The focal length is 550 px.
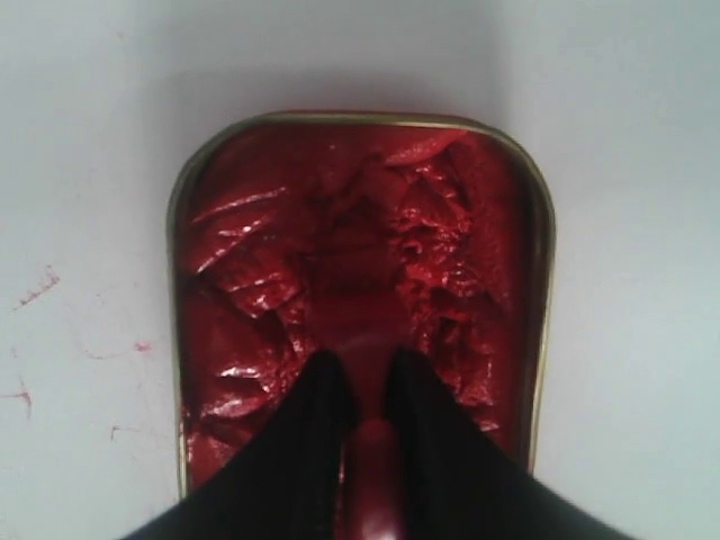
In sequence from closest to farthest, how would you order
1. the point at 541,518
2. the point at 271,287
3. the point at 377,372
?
the point at 541,518
the point at 377,372
the point at 271,287

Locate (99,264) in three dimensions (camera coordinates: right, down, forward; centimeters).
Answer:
(-6.5, 0.5, 14.0)

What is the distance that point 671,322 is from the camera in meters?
0.15

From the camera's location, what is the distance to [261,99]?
132mm

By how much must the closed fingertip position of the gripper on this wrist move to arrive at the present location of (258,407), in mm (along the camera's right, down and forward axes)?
(-25, 7, 13)

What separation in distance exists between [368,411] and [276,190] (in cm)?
5.2

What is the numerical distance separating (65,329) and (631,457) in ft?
0.52

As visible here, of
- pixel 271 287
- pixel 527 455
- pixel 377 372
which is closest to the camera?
pixel 377 372

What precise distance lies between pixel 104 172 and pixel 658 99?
13.5cm

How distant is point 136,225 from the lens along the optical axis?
13.8cm

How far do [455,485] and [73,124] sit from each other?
117 mm

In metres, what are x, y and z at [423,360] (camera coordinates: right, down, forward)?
(0.013, 0.023, 0.110)

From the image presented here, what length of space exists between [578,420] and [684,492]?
0.133 feet

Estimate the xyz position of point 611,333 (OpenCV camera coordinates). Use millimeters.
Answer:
(67, 24, 148)

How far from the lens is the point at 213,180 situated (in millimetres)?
123

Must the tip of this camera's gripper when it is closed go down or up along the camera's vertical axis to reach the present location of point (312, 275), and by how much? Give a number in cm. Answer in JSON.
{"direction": "up", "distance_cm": 2.5}

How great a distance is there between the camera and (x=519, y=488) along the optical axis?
0.07 m

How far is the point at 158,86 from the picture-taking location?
13.1cm

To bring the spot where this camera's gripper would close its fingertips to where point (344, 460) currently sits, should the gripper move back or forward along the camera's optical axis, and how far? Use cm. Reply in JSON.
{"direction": "back", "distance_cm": 1.9}

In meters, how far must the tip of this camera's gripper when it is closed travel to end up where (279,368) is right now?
0.02

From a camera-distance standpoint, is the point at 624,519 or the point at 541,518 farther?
the point at 624,519

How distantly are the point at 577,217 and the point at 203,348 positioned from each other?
9.7cm

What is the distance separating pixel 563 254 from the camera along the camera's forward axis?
143mm

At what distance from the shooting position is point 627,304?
147 mm

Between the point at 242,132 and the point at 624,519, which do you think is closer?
the point at 242,132

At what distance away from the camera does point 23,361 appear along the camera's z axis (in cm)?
14.6

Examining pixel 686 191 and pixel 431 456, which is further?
pixel 686 191
